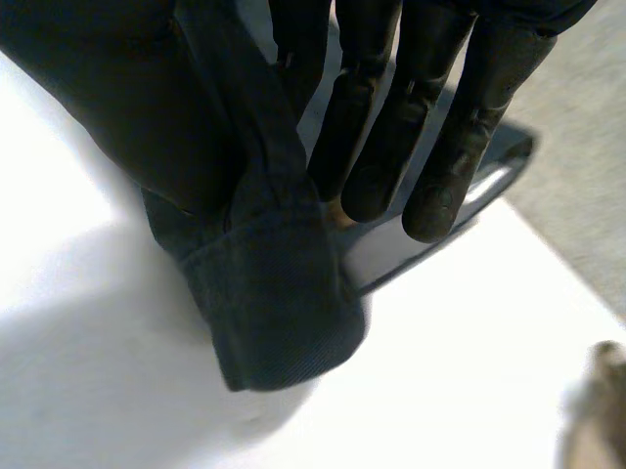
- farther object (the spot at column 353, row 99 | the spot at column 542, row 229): The spot at column 542, row 229.
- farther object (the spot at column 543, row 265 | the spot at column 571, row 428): The spot at column 543, row 265.
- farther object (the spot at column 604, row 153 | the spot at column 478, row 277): The spot at column 604, row 153.
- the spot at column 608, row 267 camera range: 51.2 centimetres.
